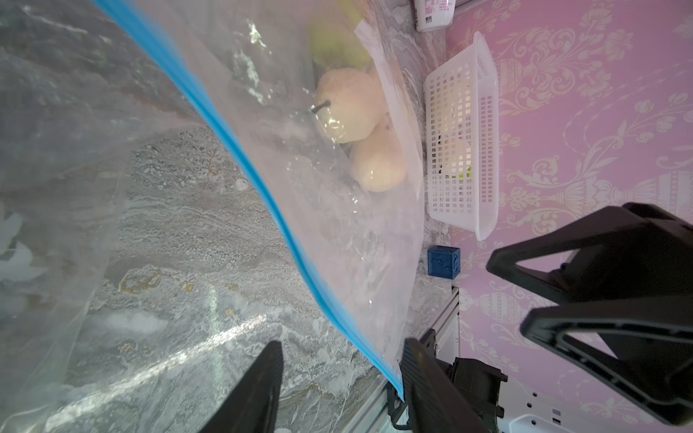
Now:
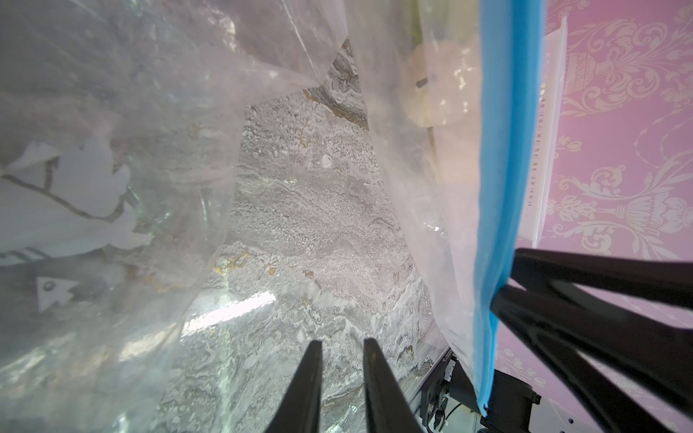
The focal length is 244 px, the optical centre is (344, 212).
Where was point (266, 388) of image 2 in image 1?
[195, 395]
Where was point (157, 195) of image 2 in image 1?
[57, 232]
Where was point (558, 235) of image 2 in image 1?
[511, 225]
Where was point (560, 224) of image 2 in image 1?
[512, 214]
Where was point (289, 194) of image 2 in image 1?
[202, 218]
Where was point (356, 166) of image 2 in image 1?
[276, 184]
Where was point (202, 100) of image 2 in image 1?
[98, 148]
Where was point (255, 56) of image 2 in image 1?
[151, 104]
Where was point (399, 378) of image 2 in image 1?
[355, 377]
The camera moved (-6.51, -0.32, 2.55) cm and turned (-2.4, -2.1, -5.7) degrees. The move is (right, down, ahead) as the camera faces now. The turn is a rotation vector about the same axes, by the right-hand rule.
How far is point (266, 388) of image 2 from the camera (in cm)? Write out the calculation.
In image 1: (195, 395)
Lens distortion: small, but non-square pixels can throw off triangulation
Depth ~ 17.1 cm
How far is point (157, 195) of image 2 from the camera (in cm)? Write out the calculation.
In image 1: (57, 232)
Lens distortion: small
Without the rotation = (57, 232) rotated by (2.4, 2.1, 5.7) degrees = (77, 194)
Shift in x = 77 - 157 = -80 px
Pixels from centre = 77 - 344 = -267 px
Depth = (focal length * move right - pixels from centre * move ahead) / shift = (244 * (-6.51) - (-267) * 2.55) / (-80) = (-1588.44 - (-680.85)) / (-80) = -907.59 / (-80) = 11.3 cm
